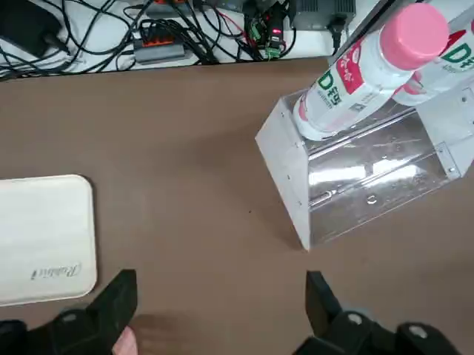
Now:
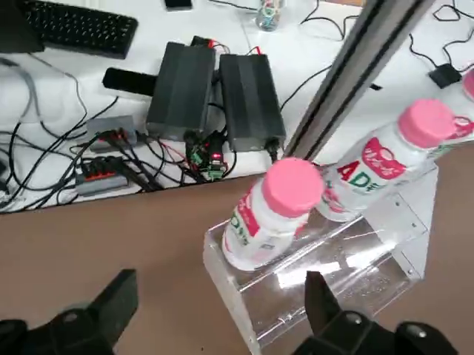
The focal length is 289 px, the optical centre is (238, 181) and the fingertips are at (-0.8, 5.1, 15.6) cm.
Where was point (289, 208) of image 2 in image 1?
[410, 57]
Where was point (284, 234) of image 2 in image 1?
[385, 91]
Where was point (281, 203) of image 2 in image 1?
[405, 50]
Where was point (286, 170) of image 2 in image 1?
[416, 16]
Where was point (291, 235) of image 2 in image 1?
[390, 94]
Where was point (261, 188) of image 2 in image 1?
[380, 37]
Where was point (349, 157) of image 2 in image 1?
[457, 25]
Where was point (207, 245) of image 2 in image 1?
[277, 114]
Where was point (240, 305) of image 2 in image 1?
[303, 172]
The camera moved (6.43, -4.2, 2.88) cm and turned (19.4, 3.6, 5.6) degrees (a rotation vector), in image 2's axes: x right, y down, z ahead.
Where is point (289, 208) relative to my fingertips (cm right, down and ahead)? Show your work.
Match in image 1: (410, 57)
Lens distortion: small
Corrected for the turn = (410, 57) rotated by (-19.4, -3.6, -5.6) degrees = (366, 151)
Shift in x = 366 - 289 = 77 px
Pixels from centre = 366 - 238 = 128 px
Depth = (focal length × move right - pixels from centre × move ahead) / shift = (289 × 6.43 - 128 × 2.88) / 77 = (1858.27 - 368.64) / 77 = 1489.63 / 77 = 19.3 cm
Right of the camera = (x - centre x) × depth / focal length = (289 - 238) × 19.3 / 289 = 3.4 cm
Down from the camera = (y - centre y) × depth / focal length = (208 - 181) × 19.3 / 289 = 1.8 cm
From the fingertips = (right, down, depth) - fingertips = (3.4, 1.8, 19.3) - (-0.8, 5.1, 15.6) = (4.2, -3.3, 3.7) cm
Between the fingers? no
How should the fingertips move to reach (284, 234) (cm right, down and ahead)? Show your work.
Match in image 1: (385, 91)
Lens distortion: small
Corrected for the turn = (385, 91) rotated by (-19.4, -3.6, -5.6) degrees = (352, 181)
Shift in x = 352 - 284 = 68 px
Pixels from centre = 352 - 238 = 114 px
Depth = (focal length × move right - pixels from centre × move ahead) / shift = (289 × 6.43 - 114 × 2.88) / 68 = (1858.27 - 328.32) / 68 = 1529.95 / 68 = 22.5 cm
Right of the camera = (x - centre x) × depth / focal length = (284 - 238) × 22.5 / 289 = 3.6 cm
Down from the camera = (y - centre y) × depth / focal length = (234 - 181) × 22.5 / 289 = 4.1 cm
From the fingertips = (right, down, depth) - fingertips = (3.6, 4.1, 22.5) - (-0.8, 5.1, 15.6) = (4.4, -1.0, 6.9) cm
Between the fingers? no
